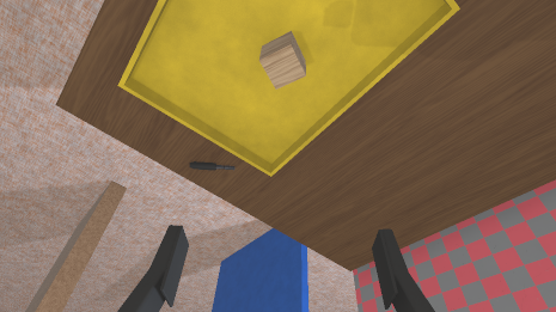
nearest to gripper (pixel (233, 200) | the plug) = plug
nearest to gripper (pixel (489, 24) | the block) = block
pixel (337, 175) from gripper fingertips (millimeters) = 386
